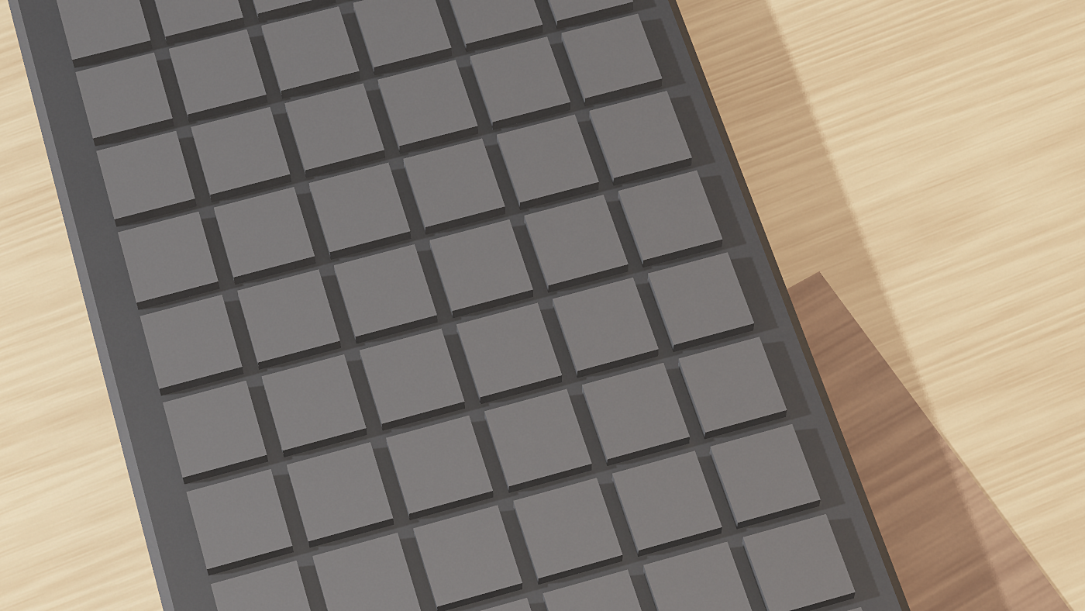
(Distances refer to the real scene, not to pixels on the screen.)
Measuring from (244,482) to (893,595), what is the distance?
12.0cm

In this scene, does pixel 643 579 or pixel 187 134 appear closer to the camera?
pixel 643 579

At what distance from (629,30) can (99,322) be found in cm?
12.0

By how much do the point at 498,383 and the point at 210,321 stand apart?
0.185 ft

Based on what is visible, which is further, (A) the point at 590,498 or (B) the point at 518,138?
(B) the point at 518,138

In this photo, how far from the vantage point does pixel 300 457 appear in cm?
53.6

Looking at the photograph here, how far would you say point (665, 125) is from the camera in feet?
1.856

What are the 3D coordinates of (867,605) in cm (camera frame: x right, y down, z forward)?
(5.9, 5.4, 52.2)

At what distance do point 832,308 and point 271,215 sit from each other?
0.111 metres

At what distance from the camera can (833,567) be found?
0.522m

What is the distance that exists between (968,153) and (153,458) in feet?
0.576

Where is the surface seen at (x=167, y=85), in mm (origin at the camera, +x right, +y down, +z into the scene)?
(-75, -44, 574)

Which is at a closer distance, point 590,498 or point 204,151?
point 590,498

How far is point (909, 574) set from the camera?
0.540 m

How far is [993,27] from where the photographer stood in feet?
1.959

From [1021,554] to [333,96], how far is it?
0.160 metres

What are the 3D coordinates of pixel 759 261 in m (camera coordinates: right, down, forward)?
(0.042, -0.008, 0.555)

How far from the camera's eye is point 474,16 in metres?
0.578

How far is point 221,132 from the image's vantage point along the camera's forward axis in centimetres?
56.5

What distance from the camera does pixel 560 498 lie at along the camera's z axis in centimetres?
52.9

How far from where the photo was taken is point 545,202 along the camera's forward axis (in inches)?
22.07
